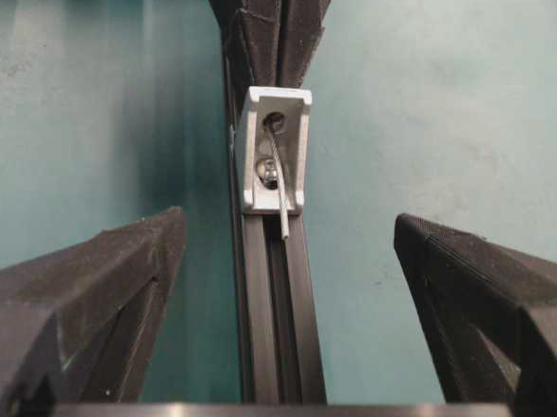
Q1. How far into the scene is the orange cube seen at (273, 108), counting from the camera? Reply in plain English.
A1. This image doesn't seem to have an orange cube in it.

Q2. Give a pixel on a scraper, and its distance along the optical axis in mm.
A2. I can't find the scraper in this picture.

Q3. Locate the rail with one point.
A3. (278, 320)

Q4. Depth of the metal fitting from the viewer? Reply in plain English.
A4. Maybe 182 millimeters.

